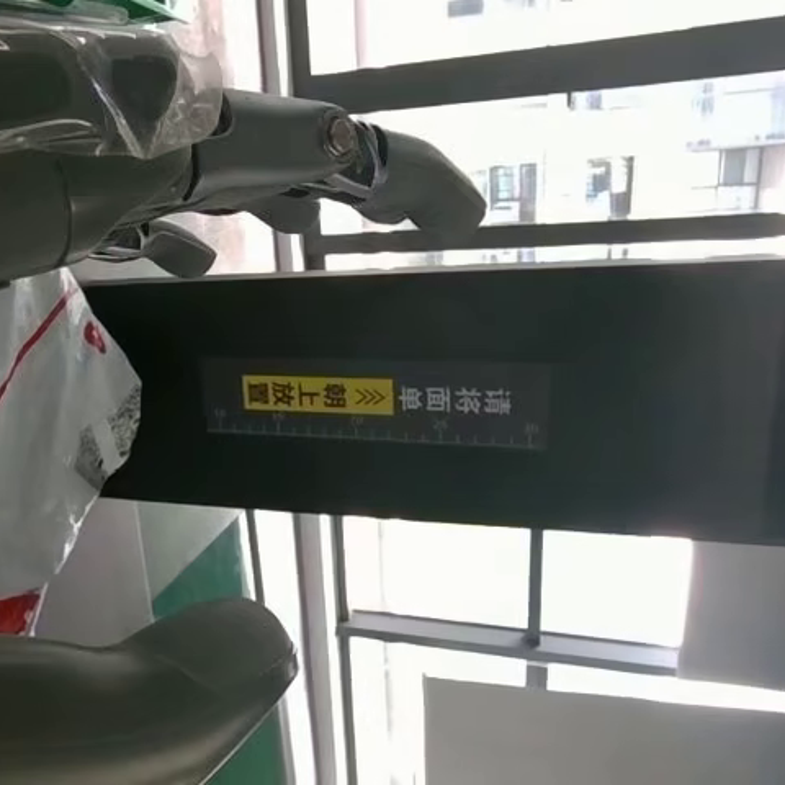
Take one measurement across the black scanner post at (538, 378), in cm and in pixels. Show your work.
Real size ~ 14.3 cm
Endpoints: (538, 267), (538, 527)
Size in the image = 527 - 267 = 260 px
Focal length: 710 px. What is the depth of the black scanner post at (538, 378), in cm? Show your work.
Depth = focal length * real size / size in the image = 710 * 14.3 / 260 = 39.0 cm
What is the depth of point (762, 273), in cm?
33.1
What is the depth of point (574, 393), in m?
0.37
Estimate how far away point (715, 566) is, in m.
1.49
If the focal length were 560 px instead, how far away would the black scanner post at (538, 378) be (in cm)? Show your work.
Depth = focal length * real size / size in the image = 560 * 14.3 / 260 = 30.8 cm
